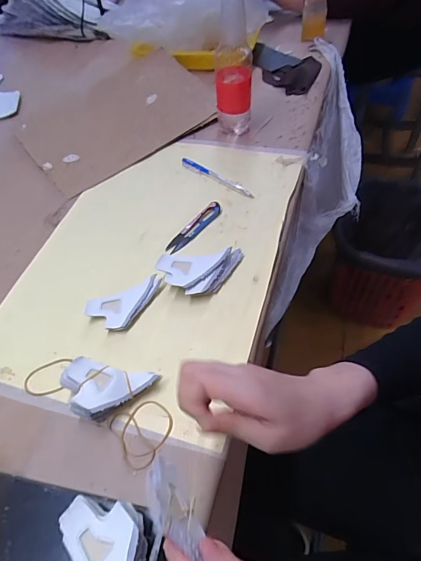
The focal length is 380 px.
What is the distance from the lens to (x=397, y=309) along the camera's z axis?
1.070 meters

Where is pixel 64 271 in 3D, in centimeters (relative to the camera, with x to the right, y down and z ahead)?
(-18.2, -1.2, 47.1)

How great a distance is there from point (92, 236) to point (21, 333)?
14.8cm

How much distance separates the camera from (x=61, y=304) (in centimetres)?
45.3

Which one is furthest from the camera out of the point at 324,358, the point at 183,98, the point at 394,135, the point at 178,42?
the point at 394,135

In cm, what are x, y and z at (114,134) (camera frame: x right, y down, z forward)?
(-15.5, -23.6, 61.2)

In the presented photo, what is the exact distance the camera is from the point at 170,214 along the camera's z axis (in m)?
0.531

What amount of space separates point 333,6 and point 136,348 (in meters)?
0.981

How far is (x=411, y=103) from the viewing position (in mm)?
1531

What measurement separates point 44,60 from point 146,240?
59.2cm

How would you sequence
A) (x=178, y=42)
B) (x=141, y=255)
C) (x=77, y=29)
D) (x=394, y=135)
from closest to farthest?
(x=141, y=255)
(x=178, y=42)
(x=77, y=29)
(x=394, y=135)

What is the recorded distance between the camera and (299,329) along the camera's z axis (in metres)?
1.179

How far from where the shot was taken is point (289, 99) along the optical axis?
66.8cm

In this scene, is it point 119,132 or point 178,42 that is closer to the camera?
point 119,132

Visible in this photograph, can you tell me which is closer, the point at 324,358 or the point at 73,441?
the point at 73,441

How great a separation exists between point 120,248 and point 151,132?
237mm

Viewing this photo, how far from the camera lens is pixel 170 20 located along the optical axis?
674 millimetres

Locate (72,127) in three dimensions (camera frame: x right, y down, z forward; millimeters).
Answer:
(-217, -242, 597)

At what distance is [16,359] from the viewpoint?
1.383ft

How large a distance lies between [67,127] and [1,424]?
1.461 feet

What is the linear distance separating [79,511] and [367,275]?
907mm

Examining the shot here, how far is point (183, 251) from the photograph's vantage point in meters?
0.486

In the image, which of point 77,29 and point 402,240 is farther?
point 402,240
